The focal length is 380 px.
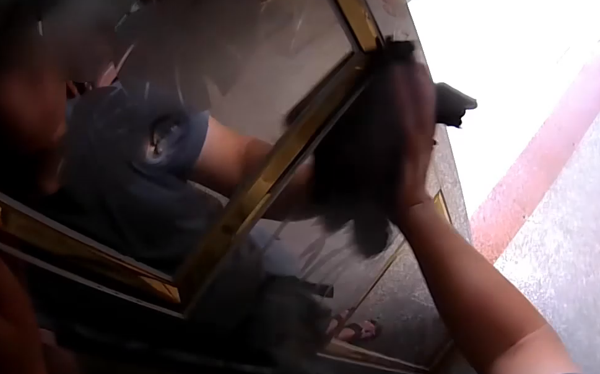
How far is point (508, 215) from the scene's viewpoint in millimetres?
1347

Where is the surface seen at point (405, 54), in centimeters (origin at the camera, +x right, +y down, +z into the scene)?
(10.3, -13.8, 36.4)

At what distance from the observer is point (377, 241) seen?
0.400 metres

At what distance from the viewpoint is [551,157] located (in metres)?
1.321

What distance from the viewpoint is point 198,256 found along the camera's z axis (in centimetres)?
32.4

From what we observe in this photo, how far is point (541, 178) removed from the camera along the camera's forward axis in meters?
1.312

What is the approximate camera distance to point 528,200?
1.321 meters

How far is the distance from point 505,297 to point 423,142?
0.609ft

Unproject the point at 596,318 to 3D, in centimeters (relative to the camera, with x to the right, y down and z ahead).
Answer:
(103.4, 42.4, 98.2)

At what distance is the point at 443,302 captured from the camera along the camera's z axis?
1.281 ft

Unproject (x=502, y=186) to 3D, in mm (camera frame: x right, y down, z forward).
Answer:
(817, -26, 1404)

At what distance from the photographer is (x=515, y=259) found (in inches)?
50.02

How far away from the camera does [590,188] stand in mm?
1170
